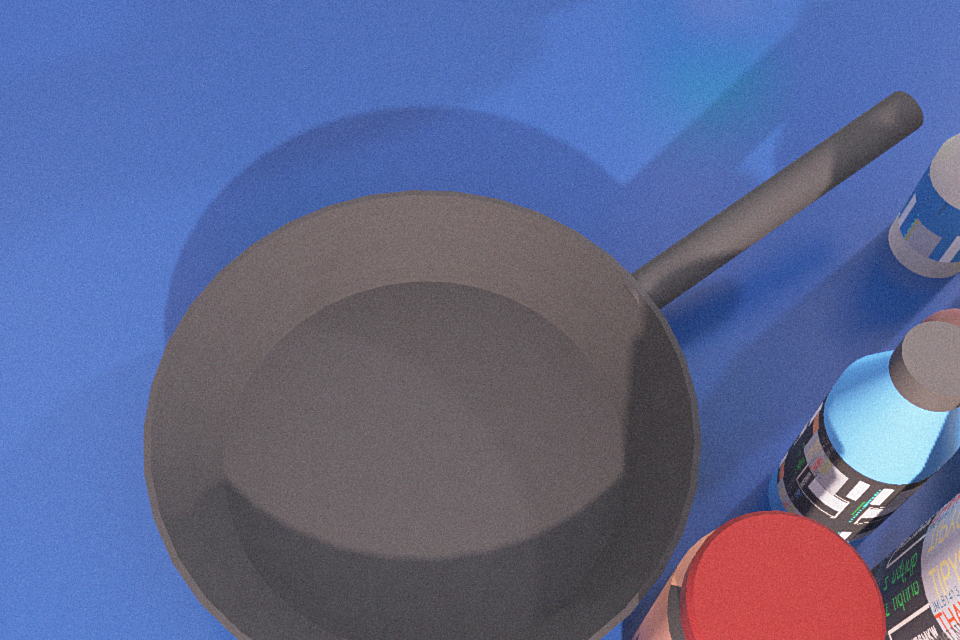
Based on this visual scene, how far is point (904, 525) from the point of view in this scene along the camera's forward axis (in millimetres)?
500

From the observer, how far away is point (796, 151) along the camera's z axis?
0.608 metres

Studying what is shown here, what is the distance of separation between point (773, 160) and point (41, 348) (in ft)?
1.307

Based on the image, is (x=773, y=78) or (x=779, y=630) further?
(x=773, y=78)

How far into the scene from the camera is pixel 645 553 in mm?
454

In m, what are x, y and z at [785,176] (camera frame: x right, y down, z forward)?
(0.147, -0.069, 0.522)

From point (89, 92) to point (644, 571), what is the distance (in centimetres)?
40.5

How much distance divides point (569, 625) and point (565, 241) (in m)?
0.181

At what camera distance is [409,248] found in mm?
543

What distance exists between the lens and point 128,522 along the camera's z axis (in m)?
0.489

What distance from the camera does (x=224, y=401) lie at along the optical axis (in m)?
0.508

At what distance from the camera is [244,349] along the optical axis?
518 mm

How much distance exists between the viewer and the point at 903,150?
611mm

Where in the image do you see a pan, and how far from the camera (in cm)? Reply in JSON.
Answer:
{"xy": [445, 414], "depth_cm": 51.6}

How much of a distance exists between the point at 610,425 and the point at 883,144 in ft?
0.627

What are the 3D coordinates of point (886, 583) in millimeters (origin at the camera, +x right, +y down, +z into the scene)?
(159, 103, 425)

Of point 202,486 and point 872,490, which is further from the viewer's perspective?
point 202,486

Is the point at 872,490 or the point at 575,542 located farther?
the point at 575,542
